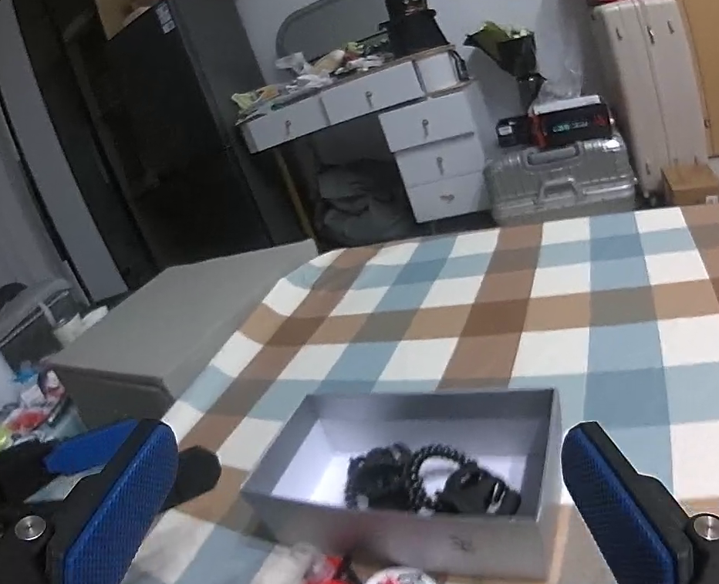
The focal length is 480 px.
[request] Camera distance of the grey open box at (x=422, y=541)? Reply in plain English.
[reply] Somewhere near 0.23 metres.
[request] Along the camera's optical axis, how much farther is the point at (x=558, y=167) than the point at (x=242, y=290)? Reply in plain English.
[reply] Roughly 0.66 metres.
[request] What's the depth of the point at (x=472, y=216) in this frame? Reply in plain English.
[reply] 1.82 metres from the camera.
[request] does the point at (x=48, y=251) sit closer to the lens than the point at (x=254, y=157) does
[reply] No.
